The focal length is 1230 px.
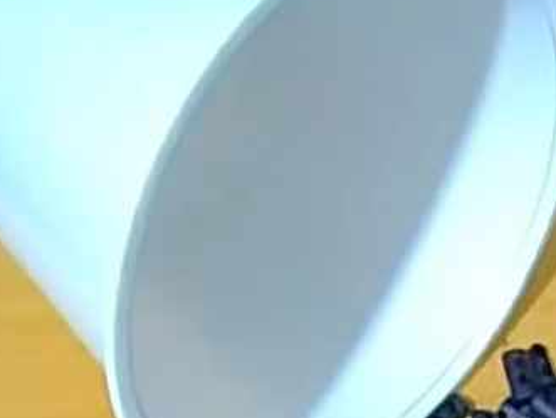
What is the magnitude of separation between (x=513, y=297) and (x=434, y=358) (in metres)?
0.03

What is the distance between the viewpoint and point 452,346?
14.96 inches

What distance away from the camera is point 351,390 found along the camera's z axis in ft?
1.23

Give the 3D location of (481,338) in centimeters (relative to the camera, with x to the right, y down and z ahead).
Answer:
(6.4, 4.1, 38.1)

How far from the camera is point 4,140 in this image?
0.35 m

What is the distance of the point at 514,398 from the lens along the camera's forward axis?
377 mm

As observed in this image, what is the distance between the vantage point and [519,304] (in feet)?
1.30

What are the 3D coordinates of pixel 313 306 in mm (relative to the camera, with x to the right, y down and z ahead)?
(11, 31, 389)

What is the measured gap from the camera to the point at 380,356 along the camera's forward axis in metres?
0.38

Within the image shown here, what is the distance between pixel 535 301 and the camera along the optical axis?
40.0cm

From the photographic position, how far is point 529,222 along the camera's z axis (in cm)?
37.9

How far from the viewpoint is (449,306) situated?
382 mm

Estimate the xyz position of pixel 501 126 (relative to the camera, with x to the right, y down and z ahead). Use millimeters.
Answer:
(68, -25, 372)
